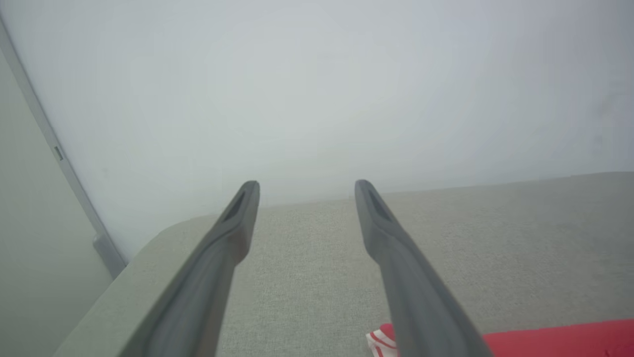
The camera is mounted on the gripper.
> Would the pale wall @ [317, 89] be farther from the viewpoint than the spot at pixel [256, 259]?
yes
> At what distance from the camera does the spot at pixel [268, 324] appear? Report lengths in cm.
27 cm
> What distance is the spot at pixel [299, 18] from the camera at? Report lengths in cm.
51 cm
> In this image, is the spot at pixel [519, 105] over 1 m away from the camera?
no
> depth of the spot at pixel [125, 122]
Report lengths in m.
0.59 m
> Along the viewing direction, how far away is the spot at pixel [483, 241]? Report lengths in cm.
34 cm
